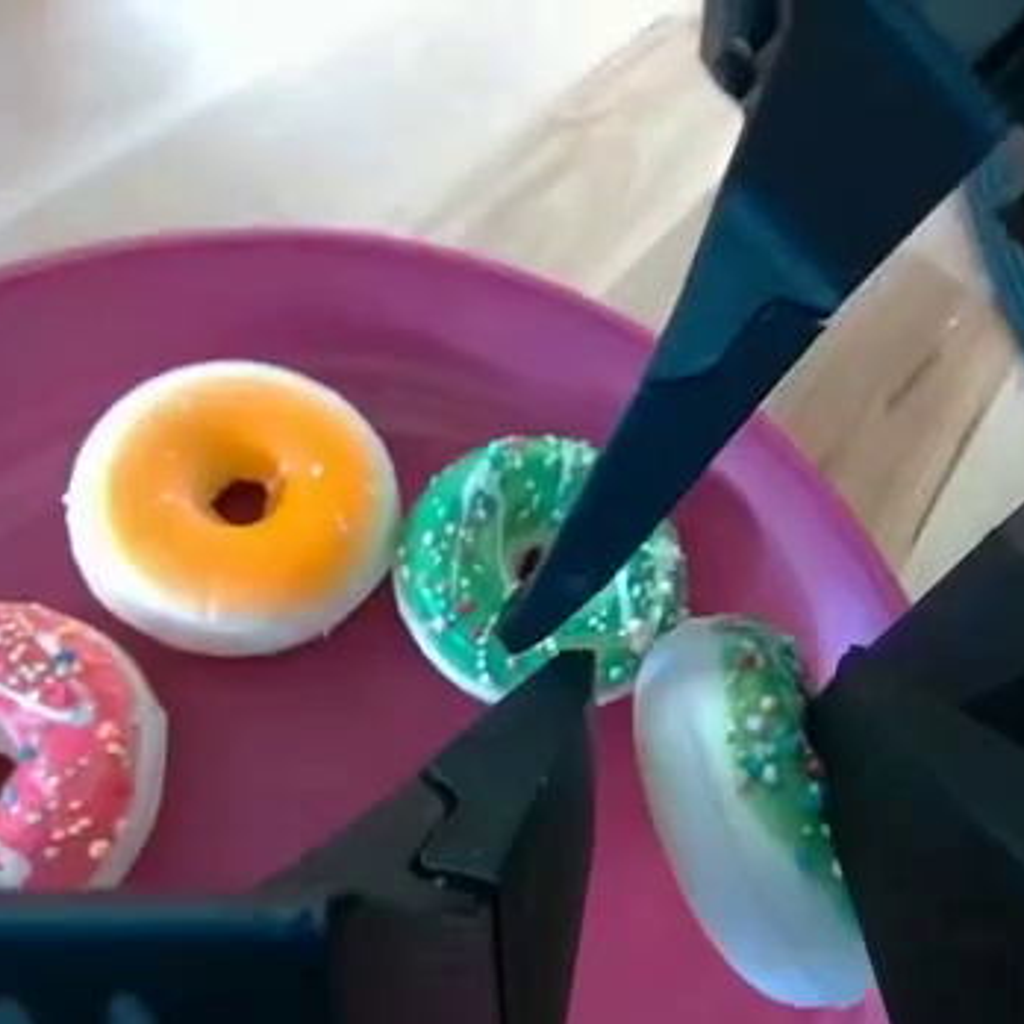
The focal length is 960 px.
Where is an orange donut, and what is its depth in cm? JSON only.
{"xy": [233, 495], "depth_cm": 16.0}
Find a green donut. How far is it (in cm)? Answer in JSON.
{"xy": [495, 501], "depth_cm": 16.1}
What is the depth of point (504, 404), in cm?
18.1
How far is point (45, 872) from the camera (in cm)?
12.2
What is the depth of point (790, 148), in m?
0.089
